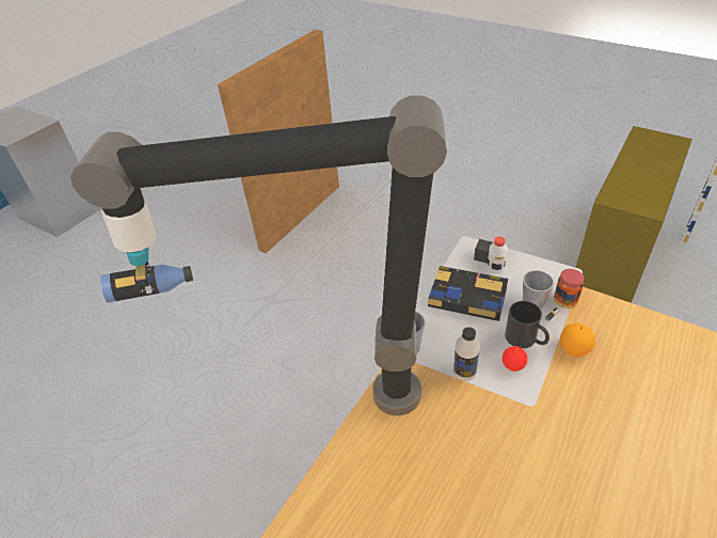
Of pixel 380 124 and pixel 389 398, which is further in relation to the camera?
pixel 389 398

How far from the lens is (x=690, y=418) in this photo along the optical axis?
3.859 feet

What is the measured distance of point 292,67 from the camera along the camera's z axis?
8.998 ft

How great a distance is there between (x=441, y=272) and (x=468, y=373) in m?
0.343

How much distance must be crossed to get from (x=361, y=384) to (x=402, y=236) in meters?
1.589

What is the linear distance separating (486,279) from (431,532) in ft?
2.243

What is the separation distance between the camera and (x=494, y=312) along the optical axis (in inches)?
55.26

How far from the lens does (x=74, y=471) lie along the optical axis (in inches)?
86.64

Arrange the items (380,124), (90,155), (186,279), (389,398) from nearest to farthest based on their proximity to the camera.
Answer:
(380,124)
(90,155)
(186,279)
(389,398)

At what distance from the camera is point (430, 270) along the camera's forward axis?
2889 millimetres

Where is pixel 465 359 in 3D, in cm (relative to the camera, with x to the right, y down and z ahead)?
(24.5, 20.5, 123.7)

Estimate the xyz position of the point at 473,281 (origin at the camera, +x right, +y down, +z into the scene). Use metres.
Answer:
(0.315, 0.034, 1.489)

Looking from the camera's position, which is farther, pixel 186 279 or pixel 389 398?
pixel 389 398

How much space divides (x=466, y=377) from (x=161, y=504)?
1401 millimetres

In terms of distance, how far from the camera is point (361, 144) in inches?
31.44

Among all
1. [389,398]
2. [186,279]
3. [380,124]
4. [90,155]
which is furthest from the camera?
[389,398]

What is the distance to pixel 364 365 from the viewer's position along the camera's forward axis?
2.468 metres

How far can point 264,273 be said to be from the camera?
2.956m

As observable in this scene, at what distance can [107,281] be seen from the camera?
1.026 m

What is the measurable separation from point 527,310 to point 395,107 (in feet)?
2.412

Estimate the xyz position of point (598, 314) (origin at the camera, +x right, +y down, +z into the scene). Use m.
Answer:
(0.632, 0.120, 1.414)

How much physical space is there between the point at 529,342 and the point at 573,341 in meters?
0.105

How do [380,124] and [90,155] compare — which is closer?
[380,124]
